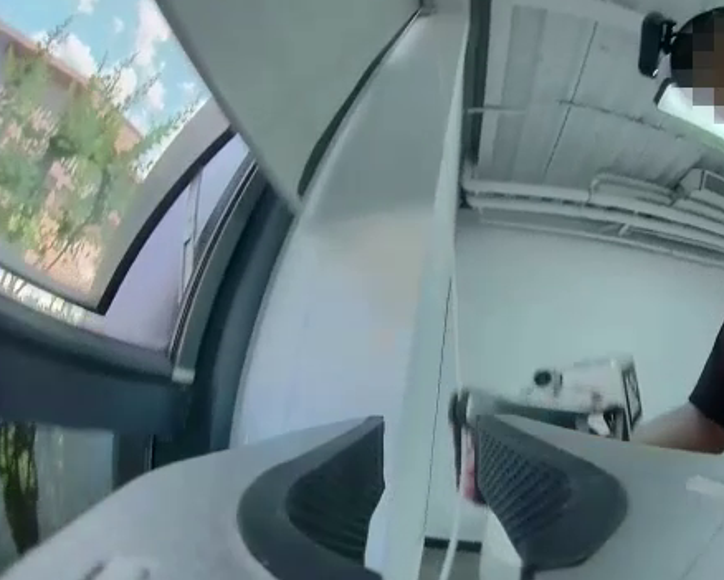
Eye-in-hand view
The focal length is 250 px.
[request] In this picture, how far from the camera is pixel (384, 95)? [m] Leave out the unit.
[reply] 0.50
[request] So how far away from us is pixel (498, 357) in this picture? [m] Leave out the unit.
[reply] 1.52
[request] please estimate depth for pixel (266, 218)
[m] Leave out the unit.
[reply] 0.38
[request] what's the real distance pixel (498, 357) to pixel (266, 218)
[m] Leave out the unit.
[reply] 1.68
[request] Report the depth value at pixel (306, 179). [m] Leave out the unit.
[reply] 0.43
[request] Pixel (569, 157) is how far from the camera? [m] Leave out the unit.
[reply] 1.31
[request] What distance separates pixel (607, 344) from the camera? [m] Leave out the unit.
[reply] 1.26
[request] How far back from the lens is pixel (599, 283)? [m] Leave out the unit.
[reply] 1.41
